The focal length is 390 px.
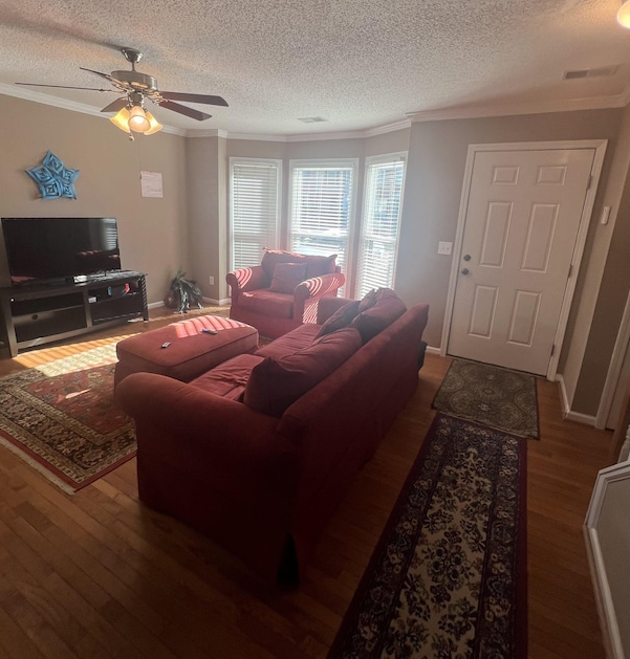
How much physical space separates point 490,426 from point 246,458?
6.91 ft

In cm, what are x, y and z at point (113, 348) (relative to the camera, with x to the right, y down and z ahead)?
(-206, 20, 394)

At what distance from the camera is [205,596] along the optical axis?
1.50 metres

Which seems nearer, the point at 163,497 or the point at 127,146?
the point at 163,497

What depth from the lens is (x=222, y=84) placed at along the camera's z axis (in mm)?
3299

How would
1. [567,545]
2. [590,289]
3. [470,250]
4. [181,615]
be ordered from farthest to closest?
[470,250]
[590,289]
[567,545]
[181,615]

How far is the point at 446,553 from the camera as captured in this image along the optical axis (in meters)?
1.74

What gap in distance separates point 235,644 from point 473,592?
95cm

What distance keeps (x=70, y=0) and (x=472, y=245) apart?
3451 mm

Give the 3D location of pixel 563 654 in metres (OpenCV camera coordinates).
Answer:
(0.88, 1.16, 1.38)

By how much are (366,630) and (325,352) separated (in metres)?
1.07

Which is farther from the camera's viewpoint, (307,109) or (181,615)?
(307,109)

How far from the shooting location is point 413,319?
2718 millimetres

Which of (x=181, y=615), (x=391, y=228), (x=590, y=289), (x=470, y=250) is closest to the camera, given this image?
(x=181, y=615)

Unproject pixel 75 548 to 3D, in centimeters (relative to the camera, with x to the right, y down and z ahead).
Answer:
(-105, 96, 167)

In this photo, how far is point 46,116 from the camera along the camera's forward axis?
12.8ft

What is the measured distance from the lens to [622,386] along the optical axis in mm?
2727

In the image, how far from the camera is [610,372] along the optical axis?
277 centimetres

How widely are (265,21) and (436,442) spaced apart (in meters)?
2.71

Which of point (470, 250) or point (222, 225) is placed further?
point (222, 225)

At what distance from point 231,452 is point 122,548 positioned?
80cm

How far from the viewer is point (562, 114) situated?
10.8ft

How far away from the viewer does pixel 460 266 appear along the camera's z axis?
3.94 metres
